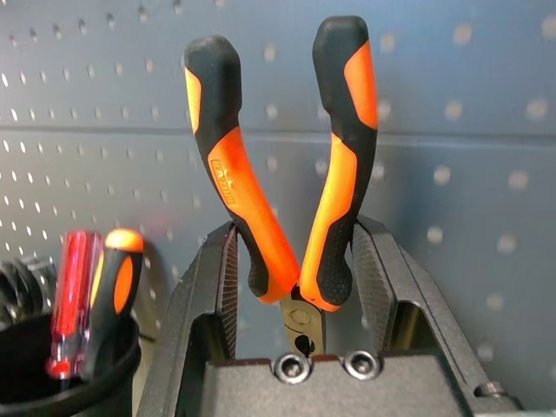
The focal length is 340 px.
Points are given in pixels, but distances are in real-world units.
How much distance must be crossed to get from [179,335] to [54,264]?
0.30m

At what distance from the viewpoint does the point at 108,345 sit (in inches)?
8.43

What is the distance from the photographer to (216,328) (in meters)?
0.08

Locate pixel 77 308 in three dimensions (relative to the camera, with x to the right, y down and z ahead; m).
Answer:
(-0.124, 0.063, 0.214)

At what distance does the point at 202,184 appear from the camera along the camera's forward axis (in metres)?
0.20

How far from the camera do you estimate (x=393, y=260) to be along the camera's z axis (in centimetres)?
9.4

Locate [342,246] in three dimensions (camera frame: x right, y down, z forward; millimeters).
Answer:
(23, 12, 112)

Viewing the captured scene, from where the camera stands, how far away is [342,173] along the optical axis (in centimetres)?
10.1

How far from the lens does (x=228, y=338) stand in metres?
0.09

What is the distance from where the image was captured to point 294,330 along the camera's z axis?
13.4 centimetres

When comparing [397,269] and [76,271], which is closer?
[397,269]

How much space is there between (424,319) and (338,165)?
4.7cm

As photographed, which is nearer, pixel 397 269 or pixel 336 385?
pixel 336 385

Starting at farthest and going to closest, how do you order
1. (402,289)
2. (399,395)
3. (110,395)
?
(110,395)
(402,289)
(399,395)

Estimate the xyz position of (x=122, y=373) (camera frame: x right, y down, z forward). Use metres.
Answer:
(-0.098, 0.108, 0.221)

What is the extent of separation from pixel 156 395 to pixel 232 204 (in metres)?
0.06

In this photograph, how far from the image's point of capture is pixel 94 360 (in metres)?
0.21

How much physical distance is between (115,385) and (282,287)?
0.546 ft

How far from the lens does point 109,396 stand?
214mm

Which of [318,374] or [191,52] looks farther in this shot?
[191,52]

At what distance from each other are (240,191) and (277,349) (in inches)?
5.87

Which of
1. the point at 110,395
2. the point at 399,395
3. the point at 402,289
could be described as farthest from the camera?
the point at 110,395
